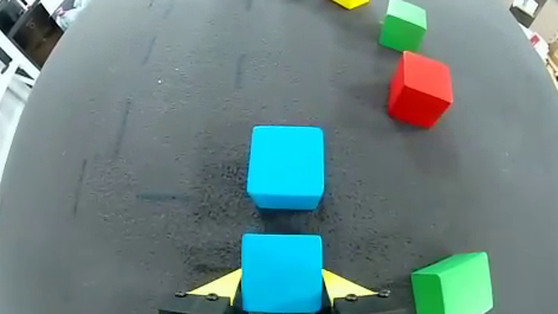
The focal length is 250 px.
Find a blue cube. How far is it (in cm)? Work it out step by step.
Location: (281, 264)
Endpoints: (242, 273), (322, 273)
Size in pixels = 322 - 242 = 80 px
Actual size ≈ 2.9 cm
Depth = focal length × actual size / size in pixels = 250 × 2.9 / 80 = 9.1 cm
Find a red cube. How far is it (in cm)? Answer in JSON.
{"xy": [420, 84], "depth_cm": 11.0}
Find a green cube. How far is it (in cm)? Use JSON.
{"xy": [404, 24], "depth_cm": 13.1}
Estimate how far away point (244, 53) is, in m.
0.158
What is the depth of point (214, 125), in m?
0.142
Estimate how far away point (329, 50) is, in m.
0.156
